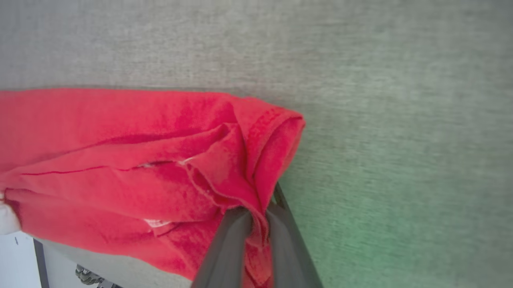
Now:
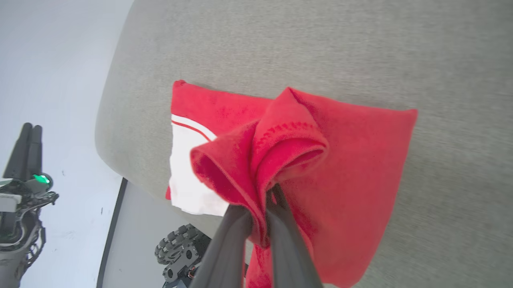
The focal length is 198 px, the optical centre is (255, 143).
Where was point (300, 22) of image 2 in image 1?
out of view
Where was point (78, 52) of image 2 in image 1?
out of view
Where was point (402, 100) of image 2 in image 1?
[194, 59]
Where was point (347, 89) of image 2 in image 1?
[126, 54]
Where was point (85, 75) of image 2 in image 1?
out of view
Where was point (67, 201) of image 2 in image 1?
out of view
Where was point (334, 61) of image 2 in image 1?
[102, 11]
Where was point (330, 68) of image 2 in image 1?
[100, 24]
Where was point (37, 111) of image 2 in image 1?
out of view
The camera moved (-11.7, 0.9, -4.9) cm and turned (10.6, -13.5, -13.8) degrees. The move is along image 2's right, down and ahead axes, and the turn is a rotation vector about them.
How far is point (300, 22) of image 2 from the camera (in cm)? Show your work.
In image 1: out of view, so can't triangulate
Depth by eye ≈ 21.6 cm
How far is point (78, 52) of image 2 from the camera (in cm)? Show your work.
In image 1: out of view, so can't triangulate
Depth by eye ≈ 70.6 cm
